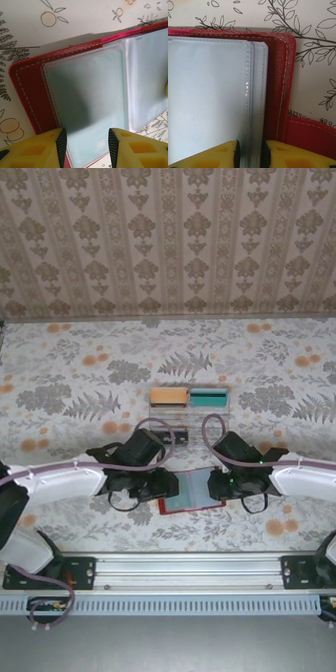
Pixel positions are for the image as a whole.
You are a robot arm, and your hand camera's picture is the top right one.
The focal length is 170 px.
Question: How far left or right should I steer the arm to line up with the red cover @ (x=276, y=88) (inches)? Just the number. Positive means right.
Answer: +0.5

Question: For the red cover @ (x=276, y=88), give the up-or-down offset from the gripper's boresight in the wrist image. Measure in inches. Just the number. Use signs: + is up.
Answer: +1.3

Question: Say whether I should move up or down, in my camera's view, to point at the stacked plastic sleeves @ (x=255, y=93).
Answer: up

Question: Along the line the hand is pointing, how far ahead of the fingertips does the red cover @ (x=276, y=88) lie (inches)? Just the number.
Answer: 0.3

